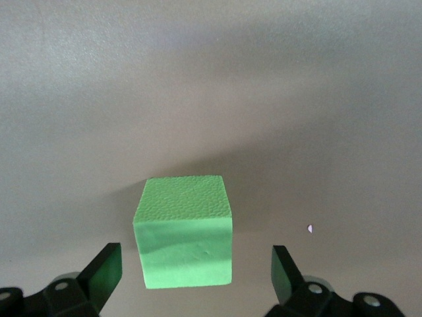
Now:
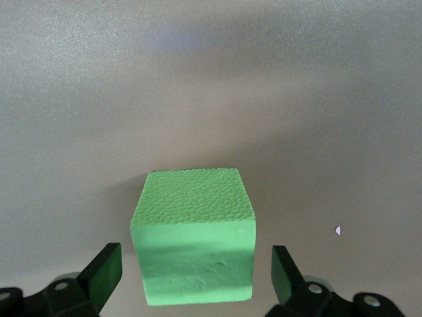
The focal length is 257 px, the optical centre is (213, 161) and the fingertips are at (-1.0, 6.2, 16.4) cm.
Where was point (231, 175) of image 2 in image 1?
[216, 181]
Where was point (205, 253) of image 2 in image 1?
[192, 244]
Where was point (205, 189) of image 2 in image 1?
[193, 193]
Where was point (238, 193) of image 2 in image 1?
[220, 196]
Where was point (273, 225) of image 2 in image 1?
[251, 224]
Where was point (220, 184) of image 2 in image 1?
[206, 189]
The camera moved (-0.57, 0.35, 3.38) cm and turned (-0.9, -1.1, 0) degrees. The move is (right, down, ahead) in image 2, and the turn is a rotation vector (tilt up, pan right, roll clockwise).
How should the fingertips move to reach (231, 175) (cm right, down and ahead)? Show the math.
Match in image 1: (216, 181)
Lens distortion: small
Corrected for the turn = (216, 181) rotated by (0.9, 1.1, 0) degrees = (221, 177)
Parallax in x = 221 − 231 = -10 px
Pixels from centre = 221 − 213 = 8 px
Depth = (focal length × move right − pixels from centre × move ahead) ÷ parallax = (257 × (-0.57) − 8 × 3.38) ÷ (-10) = (-146.49 − 27.04) ÷ (-10) = -173.53 ÷ (-10) = 17.4 cm
Right of the camera = (x − centre x) × depth ÷ focal length = (231 − 213) × 17.4 ÷ 257 = 1.2 cm
Down from the camera = (y − centre y) × depth ÷ focal length = (175 − 161) × 17.4 ÷ 257 = 0.9 cm
Offset = (right, down, depth) − fingertips = (1.2, 0.9, 17.4) − (-1.0, 6.2, 16.4) = (2.2, -5.3, 1.0) cm
Would the fingertips close on that exact spot? no
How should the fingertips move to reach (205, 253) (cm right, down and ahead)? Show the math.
Match in image 1: (192, 244)
Lens distortion: small
Corrected for the turn = (192, 244) rotated by (0.9, 1.1, 0) degrees = (197, 239)
Parallax in y = 239 − 253 = -14 px
Pixels from centre = 239 − 161 = 78 px
Depth = (focal length × move down − pixels from centre × move ahead) ÷ parallax = (257 × 0.35 − 78 × 3.38) ÷ (-14) = (89.95 − 263.64) ÷ (-14) = -173.69 ÷ (-14) = 12.4 cm
Right of the camera = (x − centre x) × depth ÷ focal length = (205 − 213) × 12.4 ÷ 257 = -0.4 cm
Down from the camera = (y − centre y) × depth ÷ focal length = (253 − 161) × 12.4 ÷ 257 = 4.4 cm
Offset = (right, down, depth) − fingertips = (-0.4, 4.4, 12.4) − (-1.0, 6.2, 16.4) = (0.6, -1.8, -4.0) cm
Would the fingertips close on that exact spot? no
